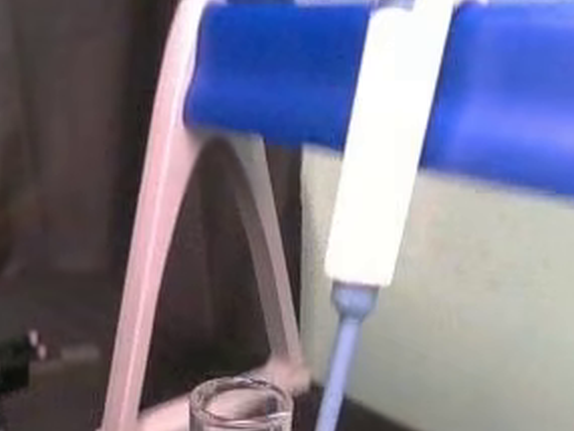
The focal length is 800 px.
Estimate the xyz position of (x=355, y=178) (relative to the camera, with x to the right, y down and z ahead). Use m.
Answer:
(0.026, -0.014, 0.320)

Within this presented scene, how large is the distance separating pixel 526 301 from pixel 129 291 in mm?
473

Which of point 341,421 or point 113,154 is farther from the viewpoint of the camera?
point 113,154

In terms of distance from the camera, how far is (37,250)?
31.56 inches

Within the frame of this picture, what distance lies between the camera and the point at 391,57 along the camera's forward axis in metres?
0.312

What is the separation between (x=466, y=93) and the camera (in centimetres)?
32.7

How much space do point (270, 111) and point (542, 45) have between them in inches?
5.55

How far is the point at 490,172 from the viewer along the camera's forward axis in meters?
0.319

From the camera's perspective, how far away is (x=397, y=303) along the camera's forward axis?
0.925 meters

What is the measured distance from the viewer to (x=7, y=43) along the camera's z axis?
28.66 inches

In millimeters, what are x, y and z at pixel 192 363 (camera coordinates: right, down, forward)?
(-75, 118, 621)

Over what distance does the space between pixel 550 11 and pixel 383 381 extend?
0.713 m

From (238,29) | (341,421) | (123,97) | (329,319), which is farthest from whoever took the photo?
(329,319)

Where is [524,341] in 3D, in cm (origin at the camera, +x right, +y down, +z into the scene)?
(23.5, 12.8, 82.8)

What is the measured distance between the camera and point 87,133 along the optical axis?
2.620 feet

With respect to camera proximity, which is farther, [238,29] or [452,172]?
[238,29]

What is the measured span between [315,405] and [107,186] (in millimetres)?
374

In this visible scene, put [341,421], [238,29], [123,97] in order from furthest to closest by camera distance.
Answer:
[123,97] > [341,421] > [238,29]

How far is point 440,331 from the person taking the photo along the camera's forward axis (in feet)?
2.943

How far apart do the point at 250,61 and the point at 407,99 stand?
129 millimetres

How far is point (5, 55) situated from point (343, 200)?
51.7cm

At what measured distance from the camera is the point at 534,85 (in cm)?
31.0

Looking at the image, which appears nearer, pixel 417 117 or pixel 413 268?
pixel 417 117
